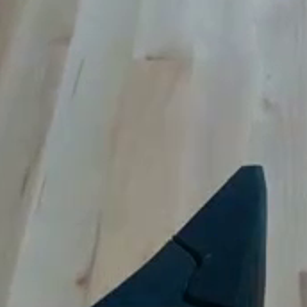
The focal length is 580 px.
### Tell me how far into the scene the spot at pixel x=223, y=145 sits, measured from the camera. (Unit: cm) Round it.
37 centimeters

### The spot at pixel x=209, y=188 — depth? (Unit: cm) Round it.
36 centimeters

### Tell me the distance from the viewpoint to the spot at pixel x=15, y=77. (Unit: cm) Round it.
42 centimeters

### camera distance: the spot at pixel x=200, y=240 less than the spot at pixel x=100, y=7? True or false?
true

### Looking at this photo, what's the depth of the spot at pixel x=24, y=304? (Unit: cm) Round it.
35 centimeters

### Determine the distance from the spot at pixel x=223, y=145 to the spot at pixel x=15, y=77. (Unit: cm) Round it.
16 centimeters

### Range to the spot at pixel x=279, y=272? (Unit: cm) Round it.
33 centimeters

